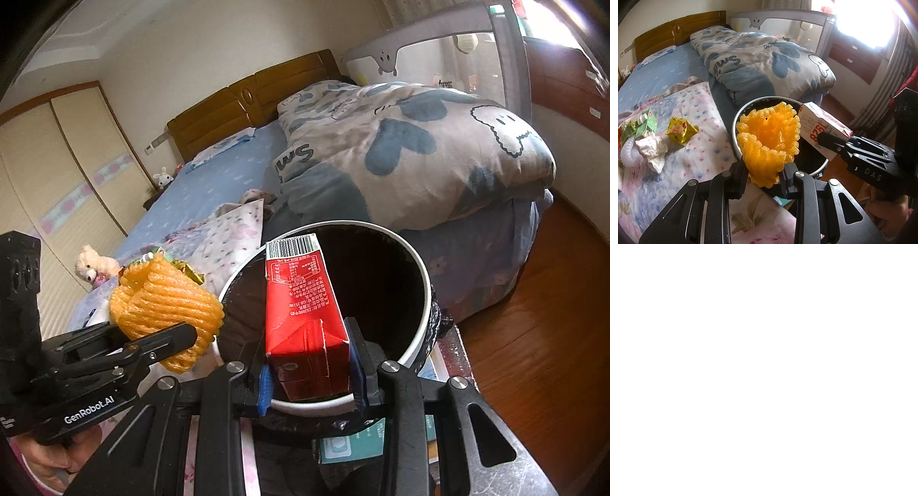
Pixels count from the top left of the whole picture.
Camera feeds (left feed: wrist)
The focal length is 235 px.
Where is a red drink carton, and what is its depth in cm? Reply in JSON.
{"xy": [305, 317], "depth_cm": 9.2}
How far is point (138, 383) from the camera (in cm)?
8.2
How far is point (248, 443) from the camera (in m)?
0.152
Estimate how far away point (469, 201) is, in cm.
28.5
